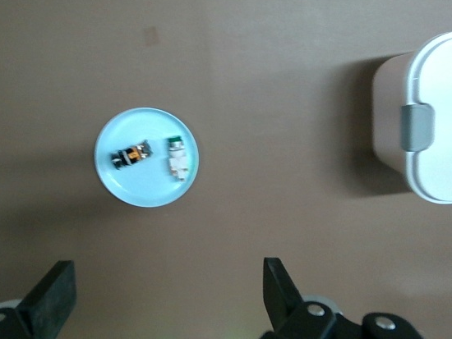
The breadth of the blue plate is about 18.9 cm.
